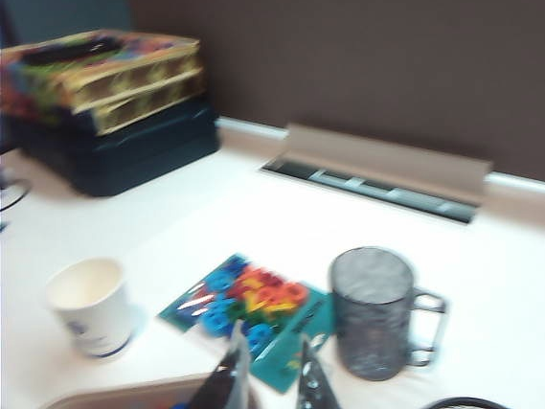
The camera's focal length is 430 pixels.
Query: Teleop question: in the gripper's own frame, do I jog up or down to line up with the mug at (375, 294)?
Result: down
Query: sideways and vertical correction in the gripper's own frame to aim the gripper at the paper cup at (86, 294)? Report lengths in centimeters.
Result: left: 22.7 cm and down: 25.5 cm
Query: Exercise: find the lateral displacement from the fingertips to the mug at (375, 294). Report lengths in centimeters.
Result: right: 5.9 cm
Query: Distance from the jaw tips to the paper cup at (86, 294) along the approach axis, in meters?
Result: 0.253 m
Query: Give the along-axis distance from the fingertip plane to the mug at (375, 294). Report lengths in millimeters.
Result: 201 mm
